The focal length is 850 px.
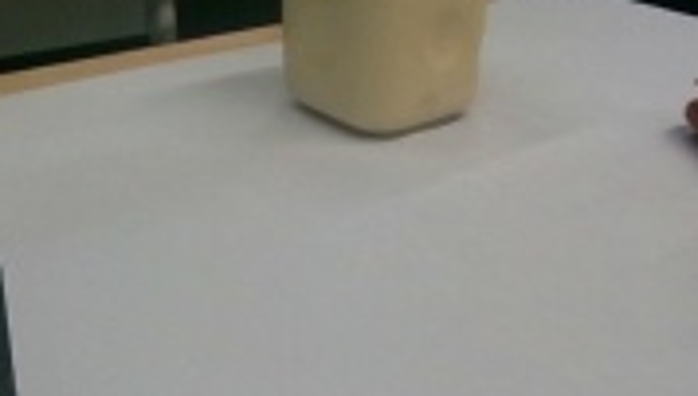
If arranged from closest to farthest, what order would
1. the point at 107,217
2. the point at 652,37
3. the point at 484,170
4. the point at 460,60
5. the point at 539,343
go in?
the point at 539,343
the point at 107,217
the point at 484,170
the point at 460,60
the point at 652,37

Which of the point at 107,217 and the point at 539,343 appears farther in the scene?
the point at 107,217

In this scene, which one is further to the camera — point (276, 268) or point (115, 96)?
point (115, 96)

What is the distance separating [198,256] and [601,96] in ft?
0.94

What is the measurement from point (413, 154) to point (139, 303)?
0.17 meters

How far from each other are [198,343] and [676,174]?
24.9 cm

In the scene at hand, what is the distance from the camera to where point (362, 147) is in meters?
0.41

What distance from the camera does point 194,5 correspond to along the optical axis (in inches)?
94.25

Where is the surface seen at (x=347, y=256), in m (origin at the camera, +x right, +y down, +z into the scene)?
(-0.001, 0.022, 0.316)

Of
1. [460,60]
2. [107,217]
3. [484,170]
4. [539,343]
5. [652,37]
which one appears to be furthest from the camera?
[652,37]

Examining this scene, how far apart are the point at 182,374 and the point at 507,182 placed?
18.9 cm

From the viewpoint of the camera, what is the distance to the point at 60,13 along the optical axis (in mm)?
1845

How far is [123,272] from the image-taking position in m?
0.30

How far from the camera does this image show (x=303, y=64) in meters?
0.44

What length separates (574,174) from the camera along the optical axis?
393 millimetres

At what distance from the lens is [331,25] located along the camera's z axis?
409 millimetres

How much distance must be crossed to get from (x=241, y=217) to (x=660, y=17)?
473mm

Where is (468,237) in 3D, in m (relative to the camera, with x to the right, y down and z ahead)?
(0.047, 0.016, 0.333)

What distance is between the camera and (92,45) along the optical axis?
1.94 m

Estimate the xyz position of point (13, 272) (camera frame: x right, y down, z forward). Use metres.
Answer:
(-0.117, 0.026, 0.295)

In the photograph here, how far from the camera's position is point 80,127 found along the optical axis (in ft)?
1.38

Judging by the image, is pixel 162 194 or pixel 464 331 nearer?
pixel 464 331

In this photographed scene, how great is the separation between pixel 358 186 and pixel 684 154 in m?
0.17
